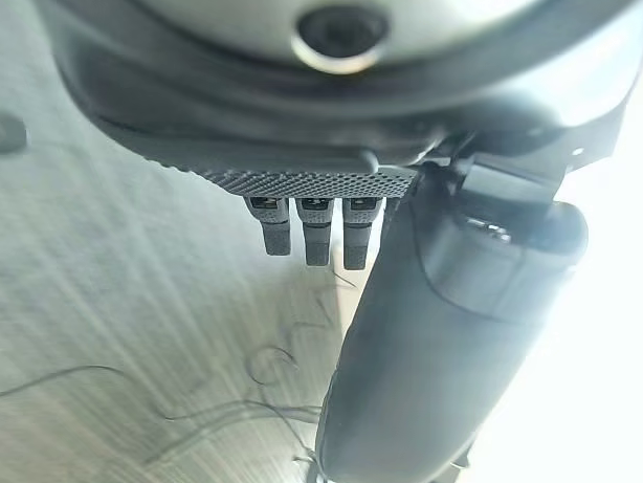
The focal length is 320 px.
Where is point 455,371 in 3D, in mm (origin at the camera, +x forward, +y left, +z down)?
(66, -29, 28)

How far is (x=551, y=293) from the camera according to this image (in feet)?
0.186

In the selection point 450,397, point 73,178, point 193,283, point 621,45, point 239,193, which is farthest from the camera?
point 193,283

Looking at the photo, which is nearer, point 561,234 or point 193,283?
point 561,234

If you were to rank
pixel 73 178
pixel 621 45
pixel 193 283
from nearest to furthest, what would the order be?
1. pixel 621 45
2. pixel 73 178
3. pixel 193 283

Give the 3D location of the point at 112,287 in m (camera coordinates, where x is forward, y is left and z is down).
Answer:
(0.637, 0.403, 0.090)

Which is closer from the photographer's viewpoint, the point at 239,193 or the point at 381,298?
the point at 381,298

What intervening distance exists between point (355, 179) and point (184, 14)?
0.045 m

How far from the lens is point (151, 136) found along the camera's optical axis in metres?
0.059

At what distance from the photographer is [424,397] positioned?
0.070 m

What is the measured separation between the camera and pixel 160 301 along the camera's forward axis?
70.8 centimetres

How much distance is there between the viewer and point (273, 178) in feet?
0.277

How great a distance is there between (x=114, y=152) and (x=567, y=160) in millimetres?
692

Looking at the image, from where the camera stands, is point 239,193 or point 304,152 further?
point 239,193

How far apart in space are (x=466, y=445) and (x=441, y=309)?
4.1 cm

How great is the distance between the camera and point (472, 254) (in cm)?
5.6

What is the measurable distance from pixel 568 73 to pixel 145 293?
0.762 m

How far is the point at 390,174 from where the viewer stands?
7.4 centimetres

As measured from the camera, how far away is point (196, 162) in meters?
0.064

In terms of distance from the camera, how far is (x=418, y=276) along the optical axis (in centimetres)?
6.2

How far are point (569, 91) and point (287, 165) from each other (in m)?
0.049

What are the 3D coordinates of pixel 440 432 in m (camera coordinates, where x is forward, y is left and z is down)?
(0.073, -0.028, 0.046)

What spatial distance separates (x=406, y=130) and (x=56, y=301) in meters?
0.721
